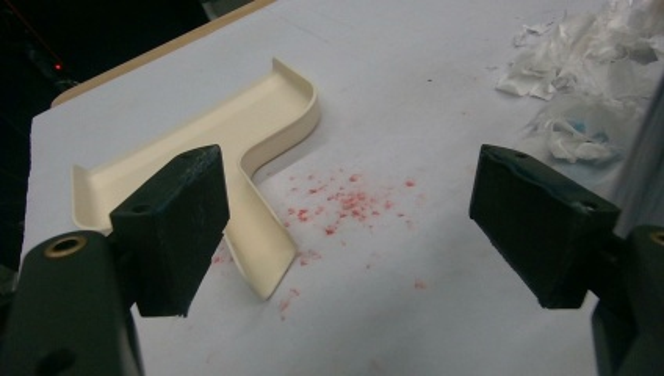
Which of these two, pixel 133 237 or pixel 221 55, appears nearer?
pixel 133 237

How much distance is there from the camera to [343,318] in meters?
0.15

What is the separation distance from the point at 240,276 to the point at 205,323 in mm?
26

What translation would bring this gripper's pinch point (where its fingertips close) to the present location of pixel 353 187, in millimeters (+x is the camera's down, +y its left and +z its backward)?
(4, -7, -85)

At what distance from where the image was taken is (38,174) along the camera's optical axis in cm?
28.0

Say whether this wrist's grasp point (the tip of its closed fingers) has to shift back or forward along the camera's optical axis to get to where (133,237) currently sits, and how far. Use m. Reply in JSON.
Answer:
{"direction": "back", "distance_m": 0.039}

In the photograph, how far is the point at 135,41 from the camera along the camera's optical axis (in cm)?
150.9

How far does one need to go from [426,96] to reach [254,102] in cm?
13.3

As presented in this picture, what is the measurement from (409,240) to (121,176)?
0.21 metres

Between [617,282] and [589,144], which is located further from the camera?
[589,144]

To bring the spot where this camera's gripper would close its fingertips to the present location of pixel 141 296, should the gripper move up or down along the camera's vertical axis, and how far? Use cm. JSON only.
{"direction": "down", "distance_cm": 2.8}

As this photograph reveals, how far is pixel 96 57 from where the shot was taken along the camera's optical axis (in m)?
1.51

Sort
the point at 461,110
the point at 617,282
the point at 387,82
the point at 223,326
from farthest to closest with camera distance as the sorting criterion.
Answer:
the point at 387,82, the point at 461,110, the point at 223,326, the point at 617,282

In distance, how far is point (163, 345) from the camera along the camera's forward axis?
0.16 m

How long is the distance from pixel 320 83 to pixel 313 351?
20.0 cm

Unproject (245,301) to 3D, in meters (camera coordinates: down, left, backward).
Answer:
(0.054, 0.042, -0.162)

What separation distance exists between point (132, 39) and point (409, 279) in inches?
70.19

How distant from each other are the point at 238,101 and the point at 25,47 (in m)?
1.72

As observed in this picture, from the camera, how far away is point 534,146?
7.22 inches

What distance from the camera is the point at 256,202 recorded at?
192mm

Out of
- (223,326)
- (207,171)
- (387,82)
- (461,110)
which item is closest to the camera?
(207,171)

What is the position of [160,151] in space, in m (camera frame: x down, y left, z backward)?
(-0.028, 0.131, -0.258)

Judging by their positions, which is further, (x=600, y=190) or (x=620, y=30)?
(x=620, y=30)

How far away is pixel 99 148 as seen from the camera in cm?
28.4

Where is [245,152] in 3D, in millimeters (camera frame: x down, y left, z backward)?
(-21, 52, -202)

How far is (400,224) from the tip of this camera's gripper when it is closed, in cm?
7.3

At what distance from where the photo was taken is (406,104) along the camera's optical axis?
0.756ft
